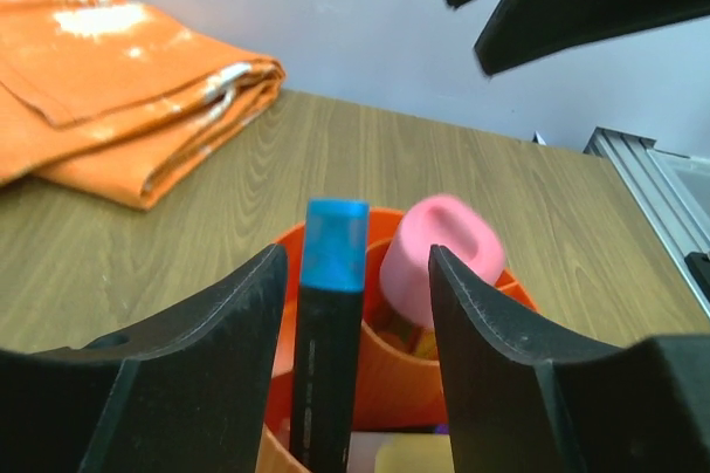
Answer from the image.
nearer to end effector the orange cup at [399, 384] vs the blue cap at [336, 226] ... the blue cap
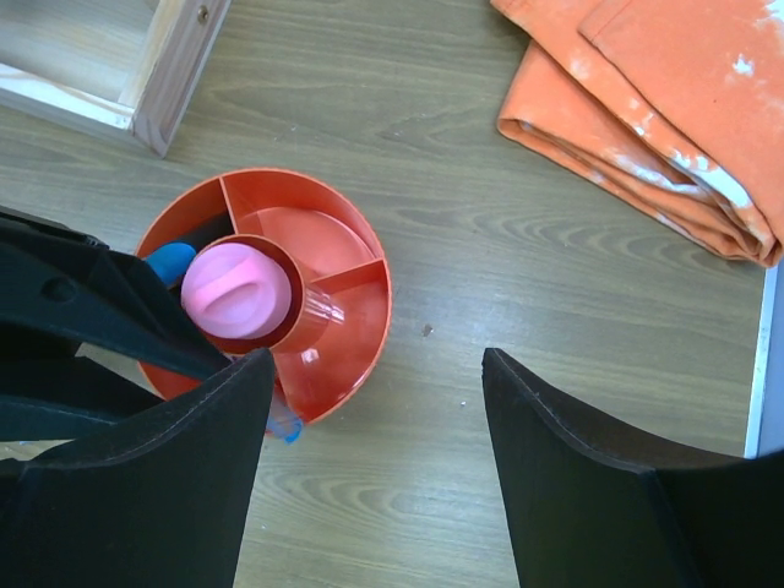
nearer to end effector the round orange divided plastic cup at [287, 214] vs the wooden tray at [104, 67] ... the round orange divided plastic cup
